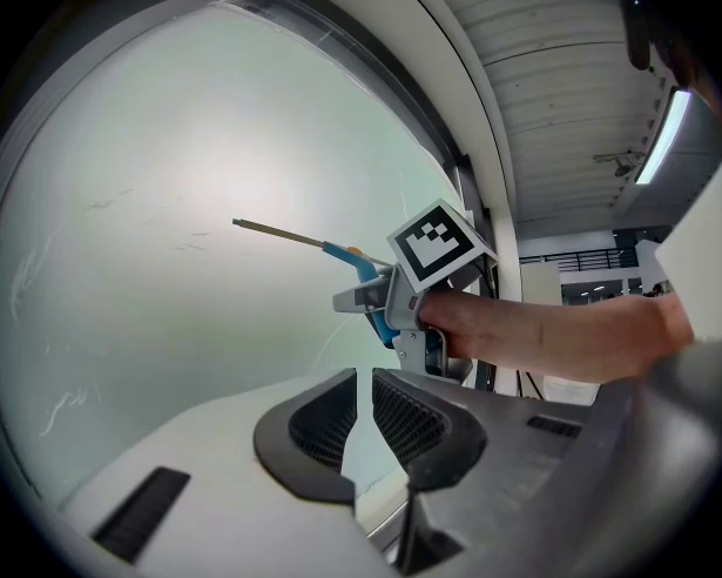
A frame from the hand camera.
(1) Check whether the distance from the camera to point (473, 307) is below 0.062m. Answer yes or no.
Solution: no
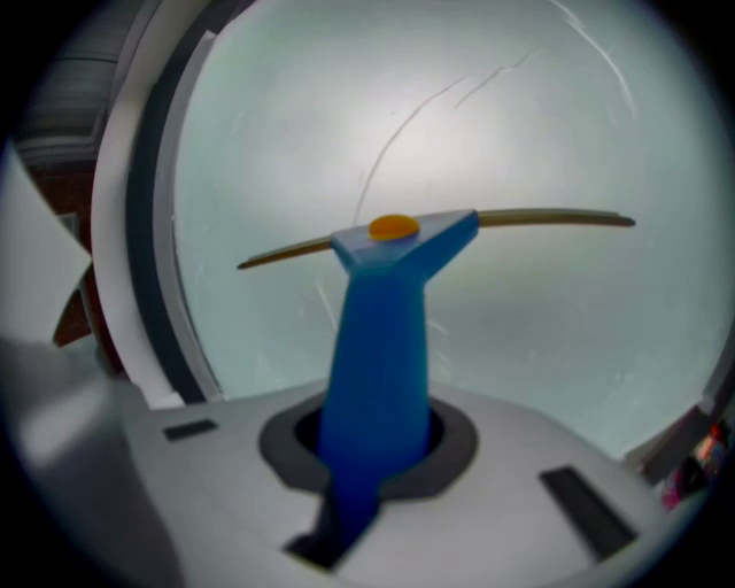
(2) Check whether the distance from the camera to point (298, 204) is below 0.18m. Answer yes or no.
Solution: yes
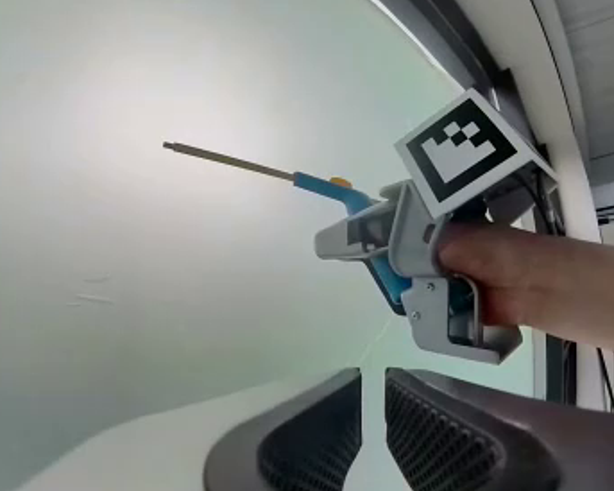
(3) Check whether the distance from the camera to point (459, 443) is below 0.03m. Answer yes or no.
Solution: no
